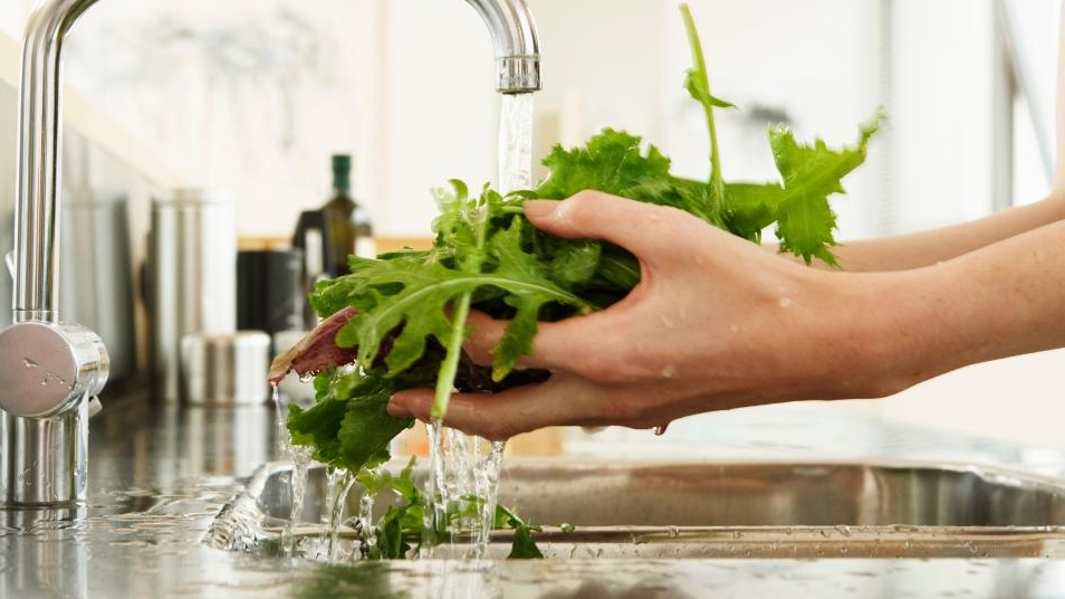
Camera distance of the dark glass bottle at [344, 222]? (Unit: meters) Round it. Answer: I'd estimate 2.08 m.
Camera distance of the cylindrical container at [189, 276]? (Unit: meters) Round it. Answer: I'd estimate 1.76 m.
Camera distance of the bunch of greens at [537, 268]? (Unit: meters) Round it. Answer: I'd estimate 0.68 m.
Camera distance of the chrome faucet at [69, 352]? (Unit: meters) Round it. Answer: I'd estimate 0.78 m.
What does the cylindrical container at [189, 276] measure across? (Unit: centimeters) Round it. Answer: Best guess: 8 cm.
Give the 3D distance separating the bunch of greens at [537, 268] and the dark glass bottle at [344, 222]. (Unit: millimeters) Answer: It's about 1404 mm.
